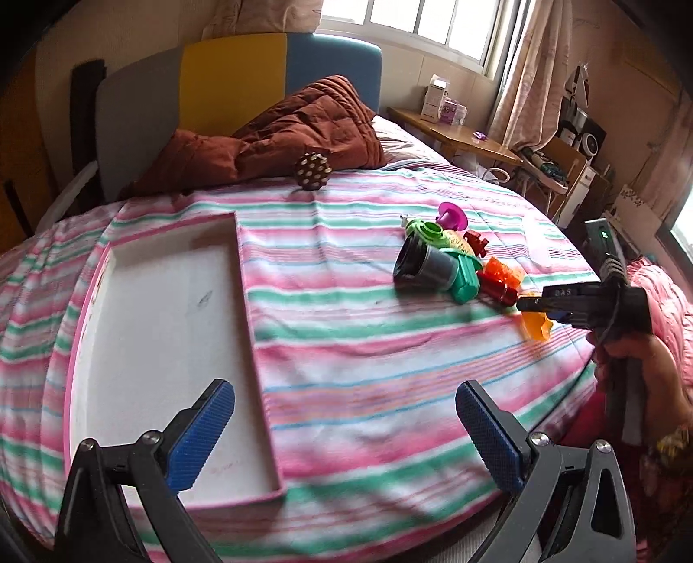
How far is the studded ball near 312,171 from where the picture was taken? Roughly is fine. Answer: 385 millimeters
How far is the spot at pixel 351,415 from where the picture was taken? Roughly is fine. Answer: 195 millimeters
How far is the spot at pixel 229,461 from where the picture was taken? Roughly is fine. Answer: 154 millimeters
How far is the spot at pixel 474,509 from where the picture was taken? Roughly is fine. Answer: 150 millimeters
